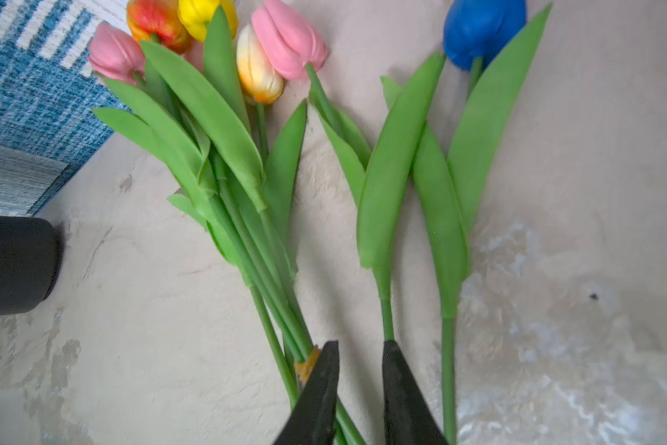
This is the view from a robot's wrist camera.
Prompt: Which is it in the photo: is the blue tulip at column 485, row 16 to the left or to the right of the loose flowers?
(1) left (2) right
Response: 2

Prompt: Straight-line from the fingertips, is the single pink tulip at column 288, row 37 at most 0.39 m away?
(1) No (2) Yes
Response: 2

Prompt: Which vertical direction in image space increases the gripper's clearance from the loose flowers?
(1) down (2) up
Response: 1

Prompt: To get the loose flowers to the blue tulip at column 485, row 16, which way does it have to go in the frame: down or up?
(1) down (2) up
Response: 2

